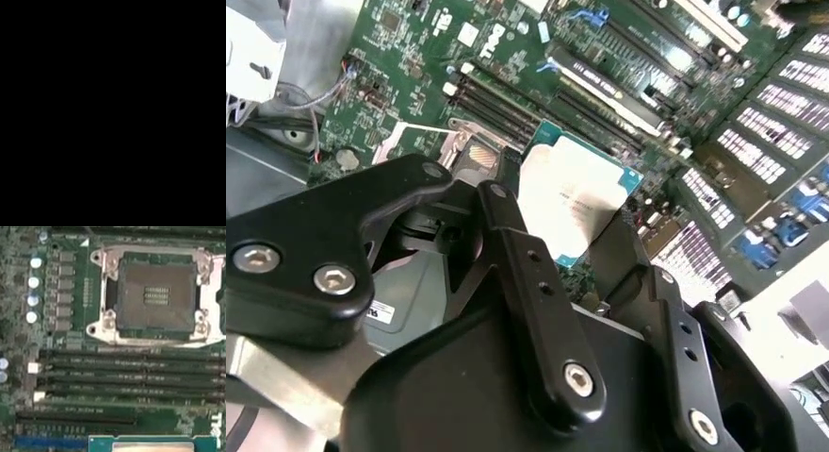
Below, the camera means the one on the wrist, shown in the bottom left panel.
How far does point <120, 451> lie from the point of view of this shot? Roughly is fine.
Approximately 15 cm.
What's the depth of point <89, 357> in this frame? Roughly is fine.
Approximately 33 cm.
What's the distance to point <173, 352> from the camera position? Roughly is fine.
Approximately 33 cm.
